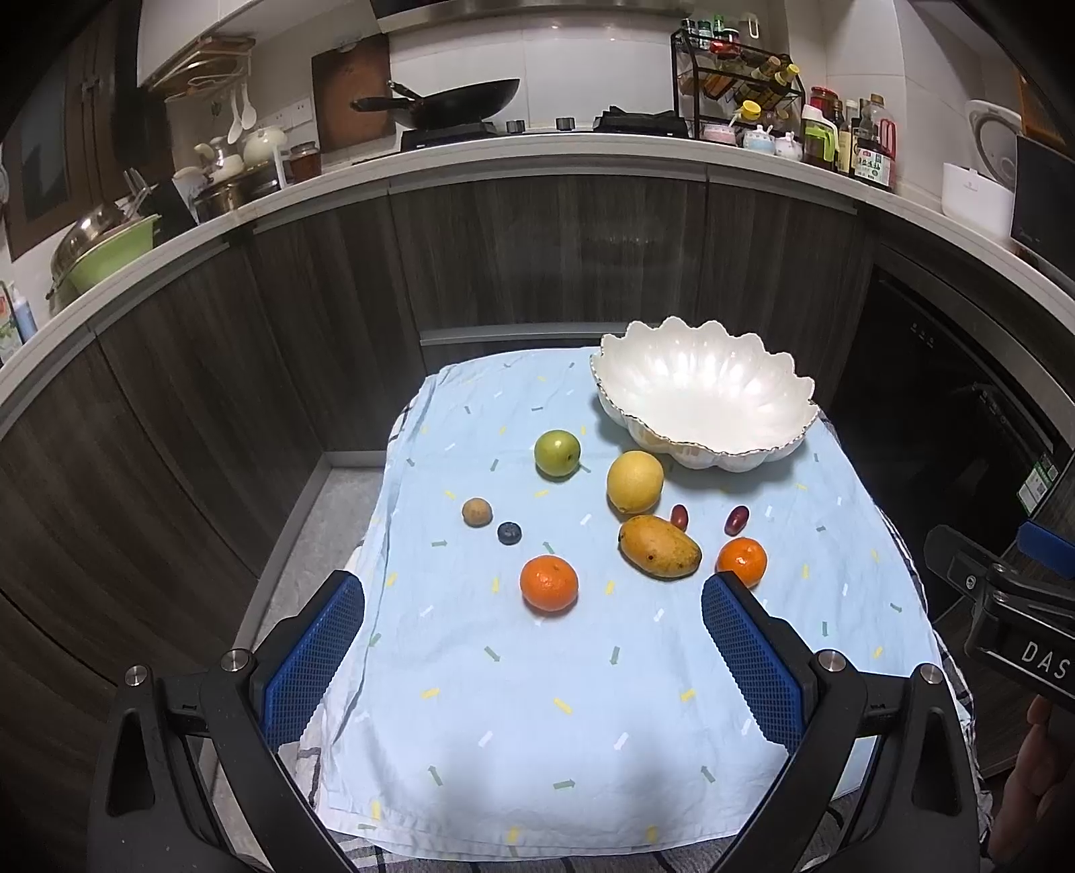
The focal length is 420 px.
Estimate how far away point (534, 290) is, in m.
0.769
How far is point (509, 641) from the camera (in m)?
0.306
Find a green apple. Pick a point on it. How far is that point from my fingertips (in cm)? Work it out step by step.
Where the fingertips would meet: pixel (531, 565), depth ≈ 13.1 cm
Green apple: pixel (556, 454), depth ≈ 41.5 cm
Forward = object depth - fingertip depth = 41.5 - 13.1 = 28.4 cm
Right of the fingertips ≈ 2.5 cm
Down from the fingertips ≈ -3.8 cm
Straight-line distance = √(forward² + right² + down²) = √(28.4² + 2.5² + (-3.8)²) = 28.8 cm
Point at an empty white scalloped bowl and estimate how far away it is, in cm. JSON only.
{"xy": [706, 403], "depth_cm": 51.0}
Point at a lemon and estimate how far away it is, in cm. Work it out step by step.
Location: (633, 481)
Edge pixels: (607, 483), (663, 483)
Span in pixels = 663 - 607 = 56 px
Physical span ≈ 5.3 cm
Distance = focal length × physical span / span in pixels = 420 × 5.3 / 56 = 39.8 cm
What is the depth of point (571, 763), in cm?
22.9
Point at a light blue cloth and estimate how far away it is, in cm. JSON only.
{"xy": [572, 706], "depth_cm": 26.3}
